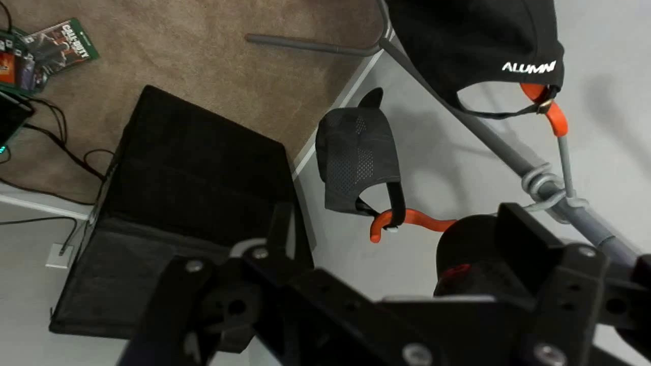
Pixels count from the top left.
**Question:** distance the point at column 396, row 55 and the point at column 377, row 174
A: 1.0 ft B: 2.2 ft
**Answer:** B

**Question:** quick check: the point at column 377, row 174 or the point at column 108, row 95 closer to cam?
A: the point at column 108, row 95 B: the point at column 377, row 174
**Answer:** B

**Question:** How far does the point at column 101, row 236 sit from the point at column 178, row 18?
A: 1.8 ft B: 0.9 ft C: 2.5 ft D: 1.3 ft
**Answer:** C

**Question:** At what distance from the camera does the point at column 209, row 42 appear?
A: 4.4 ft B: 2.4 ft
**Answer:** A

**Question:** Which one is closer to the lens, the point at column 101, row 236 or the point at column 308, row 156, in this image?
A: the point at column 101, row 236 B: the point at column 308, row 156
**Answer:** A

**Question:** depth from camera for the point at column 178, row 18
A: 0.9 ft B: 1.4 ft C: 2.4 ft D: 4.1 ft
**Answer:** D

